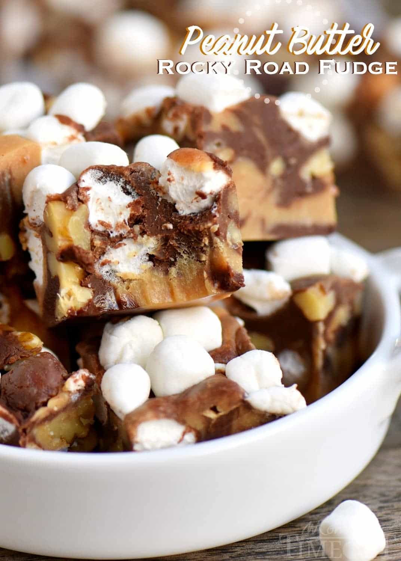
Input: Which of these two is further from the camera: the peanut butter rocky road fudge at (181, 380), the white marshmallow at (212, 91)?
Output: the white marshmallow
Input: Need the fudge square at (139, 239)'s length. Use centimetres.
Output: 3.9 centimetres
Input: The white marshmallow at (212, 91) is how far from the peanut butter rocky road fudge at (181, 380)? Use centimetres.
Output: 6.6 centimetres
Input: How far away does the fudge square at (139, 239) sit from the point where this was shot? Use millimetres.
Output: 205 millimetres
